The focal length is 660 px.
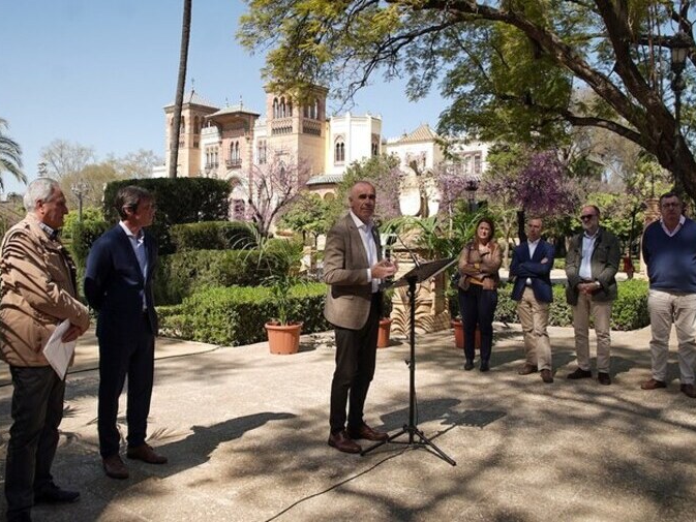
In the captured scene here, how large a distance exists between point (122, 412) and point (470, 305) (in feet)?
12.9

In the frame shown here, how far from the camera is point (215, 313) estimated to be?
363 inches

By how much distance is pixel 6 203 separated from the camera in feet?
15.7

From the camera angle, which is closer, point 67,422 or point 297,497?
point 297,497

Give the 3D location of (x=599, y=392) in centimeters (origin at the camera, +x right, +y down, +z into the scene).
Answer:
(236, 124, 636)

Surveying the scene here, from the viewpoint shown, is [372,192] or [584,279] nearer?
[372,192]

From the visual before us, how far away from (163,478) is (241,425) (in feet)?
3.92

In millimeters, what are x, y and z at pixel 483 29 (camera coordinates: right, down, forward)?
(3247, -5563, 16108)

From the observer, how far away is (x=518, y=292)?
6.97m

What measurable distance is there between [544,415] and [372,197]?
2.48m

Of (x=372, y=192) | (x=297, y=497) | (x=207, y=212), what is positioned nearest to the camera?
(x=297, y=497)

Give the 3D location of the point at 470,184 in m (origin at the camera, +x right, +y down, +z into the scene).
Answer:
(3.85, -2.42, 21.18)

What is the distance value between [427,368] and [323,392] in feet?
5.56

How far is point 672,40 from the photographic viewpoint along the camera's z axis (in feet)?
45.3

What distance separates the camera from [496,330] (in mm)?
10710

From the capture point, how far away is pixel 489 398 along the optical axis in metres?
6.11

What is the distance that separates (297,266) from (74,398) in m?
5.16

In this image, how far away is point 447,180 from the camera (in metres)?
33.7

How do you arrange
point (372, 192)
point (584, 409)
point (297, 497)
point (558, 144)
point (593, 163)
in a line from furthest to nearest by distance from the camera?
point (593, 163) > point (558, 144) > point (584, 409) > point (372, 192) > point (297, 497)

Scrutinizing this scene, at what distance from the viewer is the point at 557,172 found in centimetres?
2895

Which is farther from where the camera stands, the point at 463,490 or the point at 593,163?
the point at 593,163

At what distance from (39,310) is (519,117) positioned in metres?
14.2

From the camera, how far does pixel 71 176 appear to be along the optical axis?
68.2m
